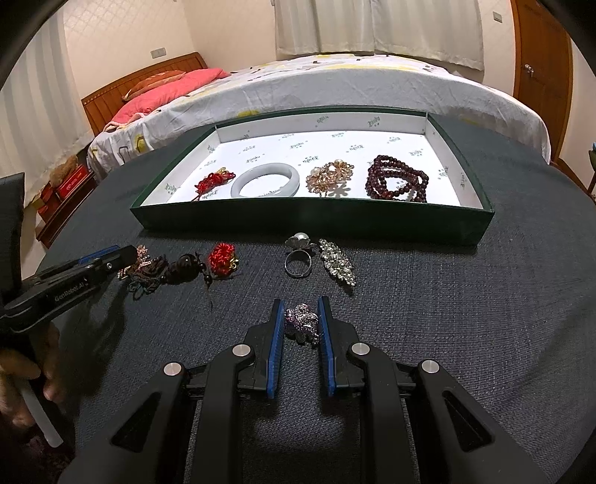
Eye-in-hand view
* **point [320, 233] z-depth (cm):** 16.2
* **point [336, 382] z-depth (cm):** 6.3
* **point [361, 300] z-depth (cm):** 13.0
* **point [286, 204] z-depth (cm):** 14.6
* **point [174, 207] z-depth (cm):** 17.1
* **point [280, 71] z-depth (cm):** 67.7
